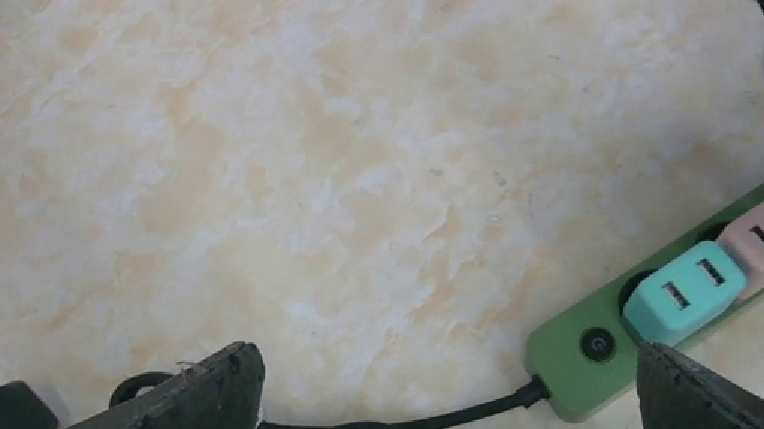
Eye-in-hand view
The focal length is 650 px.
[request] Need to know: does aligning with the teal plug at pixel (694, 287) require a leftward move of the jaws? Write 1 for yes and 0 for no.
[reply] 0
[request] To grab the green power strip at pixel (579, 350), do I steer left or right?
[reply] Right.
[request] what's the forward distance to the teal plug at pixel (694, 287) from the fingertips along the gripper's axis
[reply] About 8.3 centimeters.
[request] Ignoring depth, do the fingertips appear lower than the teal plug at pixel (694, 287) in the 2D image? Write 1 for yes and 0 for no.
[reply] 1.
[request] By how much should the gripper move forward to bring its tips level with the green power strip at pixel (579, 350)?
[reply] About 8.8 centimeters.
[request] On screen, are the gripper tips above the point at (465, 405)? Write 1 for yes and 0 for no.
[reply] 1.
